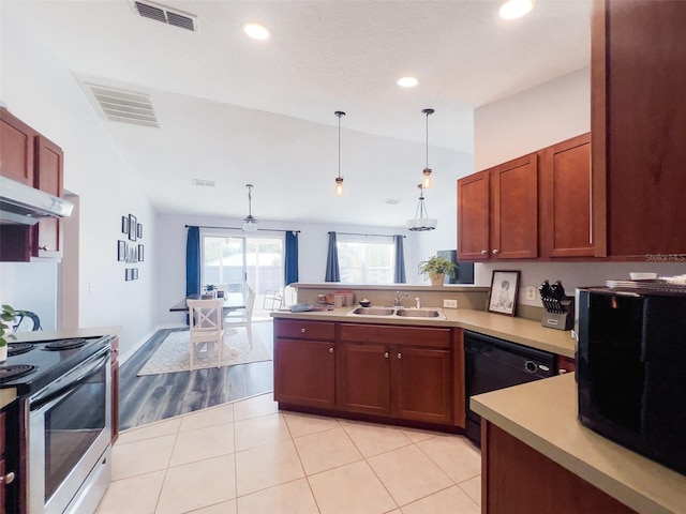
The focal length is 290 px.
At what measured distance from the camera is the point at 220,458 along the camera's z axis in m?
2.01

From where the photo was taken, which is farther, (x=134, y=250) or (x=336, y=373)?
(x=134, y=250)

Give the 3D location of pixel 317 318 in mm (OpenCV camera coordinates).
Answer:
(-217, 531, 2531)

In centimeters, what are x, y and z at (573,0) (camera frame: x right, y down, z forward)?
(118, -131, 150)

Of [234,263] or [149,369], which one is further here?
[234,263]

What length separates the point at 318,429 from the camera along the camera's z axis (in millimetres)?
2361

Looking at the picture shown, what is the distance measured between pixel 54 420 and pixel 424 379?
84.6 inches

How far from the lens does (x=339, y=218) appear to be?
750 cm

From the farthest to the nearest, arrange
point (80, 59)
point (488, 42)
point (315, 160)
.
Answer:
point (315, 160) > point (80, 59) > point (488, 42)

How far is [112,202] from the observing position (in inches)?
142

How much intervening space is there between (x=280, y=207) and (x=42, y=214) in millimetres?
4877

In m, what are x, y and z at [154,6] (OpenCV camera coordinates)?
(-1.02, -1.36, 1.60)

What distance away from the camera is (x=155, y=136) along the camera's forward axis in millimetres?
3605

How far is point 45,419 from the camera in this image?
1204 millimetres

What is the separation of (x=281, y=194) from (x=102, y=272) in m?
3.15

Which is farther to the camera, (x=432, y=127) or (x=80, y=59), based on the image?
(x=432, y=127)

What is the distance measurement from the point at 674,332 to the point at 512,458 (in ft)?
1.79

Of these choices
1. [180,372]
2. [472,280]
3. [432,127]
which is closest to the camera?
[432,127]

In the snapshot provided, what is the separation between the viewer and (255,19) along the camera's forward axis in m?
1.64

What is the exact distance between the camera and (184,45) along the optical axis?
1.88m

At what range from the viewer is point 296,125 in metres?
3.49

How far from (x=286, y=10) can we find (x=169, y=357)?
4.40 meters

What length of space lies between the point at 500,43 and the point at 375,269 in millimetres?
7000
